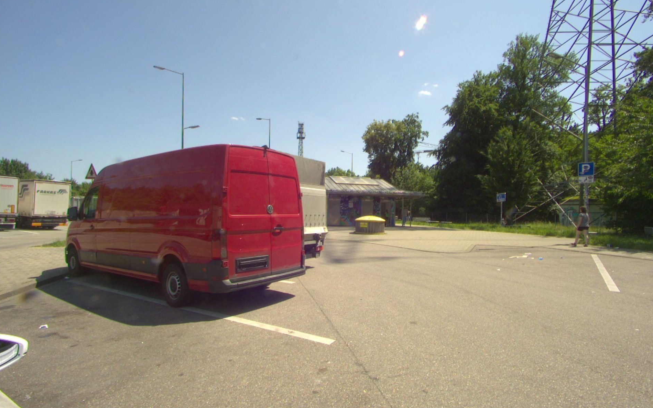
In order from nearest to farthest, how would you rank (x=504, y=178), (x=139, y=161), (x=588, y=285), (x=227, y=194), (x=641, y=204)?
(x=227, y=194) → (x=139, y=161) → (x=588, y=285) → (x=641, y=204) → (x=504, y=178)

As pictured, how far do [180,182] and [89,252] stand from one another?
3.76 meters

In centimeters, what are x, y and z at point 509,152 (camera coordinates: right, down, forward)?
(1678, -454, 3099)

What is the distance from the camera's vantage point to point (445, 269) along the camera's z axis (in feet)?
29.6

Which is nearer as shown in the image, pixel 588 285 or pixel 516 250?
pixel 588 285

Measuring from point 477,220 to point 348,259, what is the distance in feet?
144

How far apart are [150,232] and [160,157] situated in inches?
51.3

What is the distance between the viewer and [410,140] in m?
63.6

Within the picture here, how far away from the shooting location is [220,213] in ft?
16.0

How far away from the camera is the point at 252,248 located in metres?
5.21

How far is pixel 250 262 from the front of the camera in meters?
5.17

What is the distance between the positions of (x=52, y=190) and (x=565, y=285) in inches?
1376

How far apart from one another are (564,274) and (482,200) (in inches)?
1733

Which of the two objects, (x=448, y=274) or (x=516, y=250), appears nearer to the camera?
(x=448, y=274)

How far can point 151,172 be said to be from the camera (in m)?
6.13

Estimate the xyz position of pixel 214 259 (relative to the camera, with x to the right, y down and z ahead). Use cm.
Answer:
(-161, 77, 485)

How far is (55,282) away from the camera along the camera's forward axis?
7308 millimetres

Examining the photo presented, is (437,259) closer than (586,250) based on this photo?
Yes

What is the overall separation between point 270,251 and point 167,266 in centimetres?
189

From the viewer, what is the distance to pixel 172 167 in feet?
18.8

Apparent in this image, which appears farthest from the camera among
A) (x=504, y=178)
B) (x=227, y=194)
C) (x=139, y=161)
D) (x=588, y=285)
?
(x=504, y=178)

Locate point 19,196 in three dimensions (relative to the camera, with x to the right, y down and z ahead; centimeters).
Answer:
(-2329, -51, 2565)

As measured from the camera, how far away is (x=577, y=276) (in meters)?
8.07
